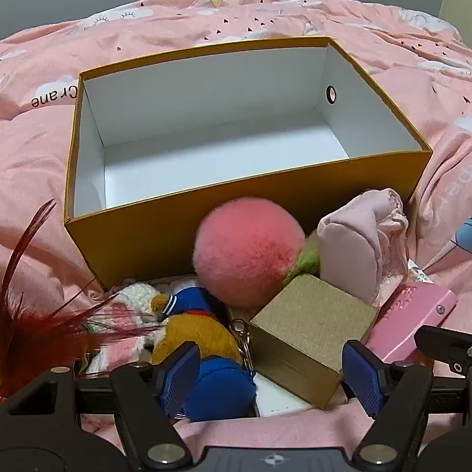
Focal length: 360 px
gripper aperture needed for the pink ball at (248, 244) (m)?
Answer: It measures about 0.067 metres.
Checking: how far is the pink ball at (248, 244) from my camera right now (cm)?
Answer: 23.0 centimetres from the camera.
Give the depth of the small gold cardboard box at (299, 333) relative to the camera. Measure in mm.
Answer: It's 197 millimetres away.
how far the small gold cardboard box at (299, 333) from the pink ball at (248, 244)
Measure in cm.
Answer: Roughly 6.8 centimetres in a straight line.
